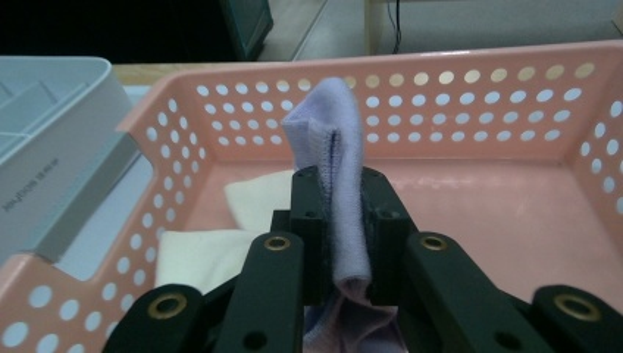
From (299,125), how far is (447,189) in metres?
0.136

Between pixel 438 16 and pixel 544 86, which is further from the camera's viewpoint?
pixel 438 16

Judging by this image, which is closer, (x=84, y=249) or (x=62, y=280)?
(x=62, y=280)

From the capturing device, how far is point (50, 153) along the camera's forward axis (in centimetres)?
21.7

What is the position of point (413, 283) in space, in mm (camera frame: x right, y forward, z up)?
(23, 70, -23)

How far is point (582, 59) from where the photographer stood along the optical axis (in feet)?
0.590

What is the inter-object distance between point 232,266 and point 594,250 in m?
0.201

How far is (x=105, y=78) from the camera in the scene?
0.251 m

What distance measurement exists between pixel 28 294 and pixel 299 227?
131mm

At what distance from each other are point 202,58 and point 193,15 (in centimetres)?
18.1

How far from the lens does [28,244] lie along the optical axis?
0.451ft

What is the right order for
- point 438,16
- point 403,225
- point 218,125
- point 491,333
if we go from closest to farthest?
point 491,333
point 403,225
point 218,125
point 438,16

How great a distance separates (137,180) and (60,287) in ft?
0.489

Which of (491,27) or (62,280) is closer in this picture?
(62,280)

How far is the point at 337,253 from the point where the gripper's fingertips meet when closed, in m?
0.032

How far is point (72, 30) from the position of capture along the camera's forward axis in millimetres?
1122

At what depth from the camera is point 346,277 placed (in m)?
0.079

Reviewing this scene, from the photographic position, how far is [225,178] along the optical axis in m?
0.261

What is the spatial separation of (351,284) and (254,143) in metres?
0.191

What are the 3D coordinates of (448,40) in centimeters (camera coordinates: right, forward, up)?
(73.7, 169.5, 72.4)

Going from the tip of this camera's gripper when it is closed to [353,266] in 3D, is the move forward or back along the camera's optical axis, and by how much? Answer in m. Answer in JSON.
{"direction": "back", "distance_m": 0.033}

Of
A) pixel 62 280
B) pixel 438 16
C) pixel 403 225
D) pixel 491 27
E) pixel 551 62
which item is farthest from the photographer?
pixel 438 16

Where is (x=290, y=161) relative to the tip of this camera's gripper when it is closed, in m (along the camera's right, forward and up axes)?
(-0.026, 0.151, 0.019)

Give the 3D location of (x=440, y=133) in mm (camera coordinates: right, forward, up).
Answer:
(92, 226, 31)

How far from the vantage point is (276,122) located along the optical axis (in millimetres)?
241

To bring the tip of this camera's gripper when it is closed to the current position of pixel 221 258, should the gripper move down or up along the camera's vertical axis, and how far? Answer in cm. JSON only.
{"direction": "down", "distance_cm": 3.7}

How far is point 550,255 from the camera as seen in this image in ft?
0.597
